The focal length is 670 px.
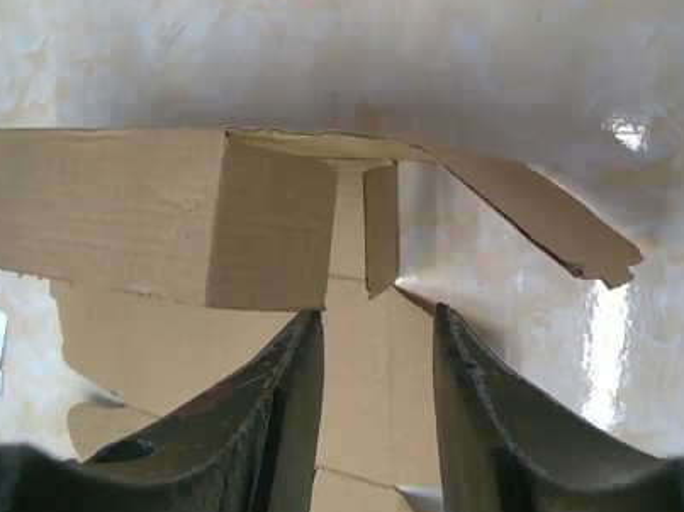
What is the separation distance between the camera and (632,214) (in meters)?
0.209

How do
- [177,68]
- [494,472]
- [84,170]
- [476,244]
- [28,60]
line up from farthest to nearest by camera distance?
[28,60] → [177,68] → [476,244] → [84,170] → [494,472]

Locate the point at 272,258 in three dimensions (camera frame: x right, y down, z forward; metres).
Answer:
(-0.020, 0.001, 0.196)

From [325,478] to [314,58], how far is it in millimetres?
185

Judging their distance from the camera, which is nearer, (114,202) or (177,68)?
(114,202)

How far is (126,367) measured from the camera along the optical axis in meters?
0.376

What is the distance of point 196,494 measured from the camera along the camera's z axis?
0.052 m

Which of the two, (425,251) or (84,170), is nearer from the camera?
(84,170)

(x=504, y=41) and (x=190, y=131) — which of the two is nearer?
(x=190, y=131)

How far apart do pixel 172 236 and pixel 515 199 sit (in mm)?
95

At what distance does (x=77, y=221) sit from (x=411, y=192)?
0.117m

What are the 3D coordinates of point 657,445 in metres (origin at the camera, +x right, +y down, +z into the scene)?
(0.107, 0.064, 0.219)

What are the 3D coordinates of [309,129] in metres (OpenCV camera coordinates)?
(-0.013, -0.053, 0.276)

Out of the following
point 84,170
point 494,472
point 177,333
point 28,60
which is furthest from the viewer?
point 28,60

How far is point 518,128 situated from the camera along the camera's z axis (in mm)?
225

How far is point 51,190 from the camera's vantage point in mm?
225

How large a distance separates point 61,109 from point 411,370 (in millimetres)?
240

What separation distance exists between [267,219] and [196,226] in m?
0.020

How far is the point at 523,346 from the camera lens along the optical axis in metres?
0.240

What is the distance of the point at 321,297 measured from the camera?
0.210 meters

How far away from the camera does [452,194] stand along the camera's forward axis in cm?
24.5

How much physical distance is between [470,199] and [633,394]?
88mm

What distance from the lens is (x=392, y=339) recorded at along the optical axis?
272 mm
